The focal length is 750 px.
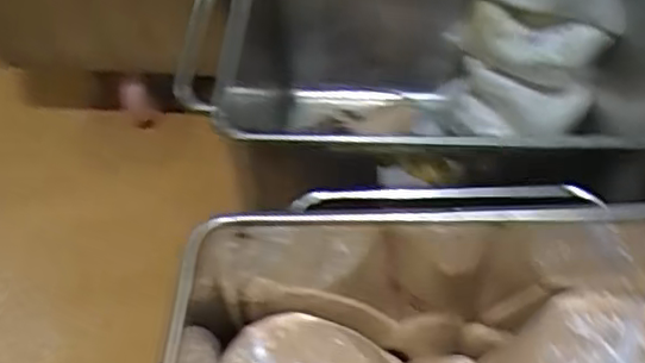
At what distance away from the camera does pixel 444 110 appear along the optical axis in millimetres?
1624

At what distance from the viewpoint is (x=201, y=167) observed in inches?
70.97

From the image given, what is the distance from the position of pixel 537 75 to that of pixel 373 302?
580 millimetres

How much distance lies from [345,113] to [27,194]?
0.922 meters

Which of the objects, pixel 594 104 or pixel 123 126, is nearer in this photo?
pixel 594 104

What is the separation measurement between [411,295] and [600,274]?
30.0cm

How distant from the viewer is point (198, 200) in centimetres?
179.6

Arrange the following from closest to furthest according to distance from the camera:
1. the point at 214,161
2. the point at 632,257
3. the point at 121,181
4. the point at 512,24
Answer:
the point at 632,257, the point at 512,24, the point at 214,161, the point at 121,181

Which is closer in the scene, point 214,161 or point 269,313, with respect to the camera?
point 269,313

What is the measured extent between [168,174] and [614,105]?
3.443 feet

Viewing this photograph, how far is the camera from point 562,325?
1.012 metres

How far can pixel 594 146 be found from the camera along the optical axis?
0.986 metres

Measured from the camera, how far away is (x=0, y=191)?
2.095 m

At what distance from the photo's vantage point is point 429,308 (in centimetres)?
118.5

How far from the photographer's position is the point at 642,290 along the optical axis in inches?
40.55

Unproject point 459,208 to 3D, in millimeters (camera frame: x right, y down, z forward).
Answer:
(175, 35, 944)

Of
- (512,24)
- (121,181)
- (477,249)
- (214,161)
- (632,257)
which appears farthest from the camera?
(121,181)

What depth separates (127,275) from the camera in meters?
1.864

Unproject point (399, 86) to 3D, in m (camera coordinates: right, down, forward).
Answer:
(0.175, -0.216, 1.707)

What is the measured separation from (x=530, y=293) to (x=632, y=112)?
560 mm

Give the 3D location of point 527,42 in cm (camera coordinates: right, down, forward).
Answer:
(38.6, -26.2, 139.8)

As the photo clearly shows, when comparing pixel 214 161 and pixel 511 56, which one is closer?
pixel 511 56

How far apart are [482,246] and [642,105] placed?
20.22 inches
